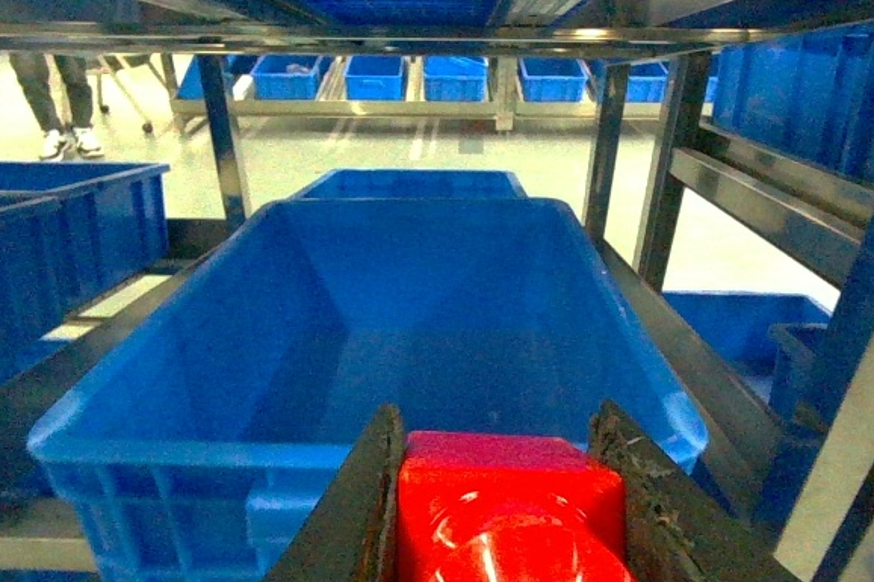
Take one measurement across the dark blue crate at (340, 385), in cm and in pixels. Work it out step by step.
Physical span ~ 36.8 cm
Edges: (53, 485), (616, 289)
Apparent span = sqrt((616 - 53)**2 + (485 - 289)**2) = 596 px
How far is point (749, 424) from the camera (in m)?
0.54
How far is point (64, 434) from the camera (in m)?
0.30
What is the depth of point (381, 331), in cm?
72.5
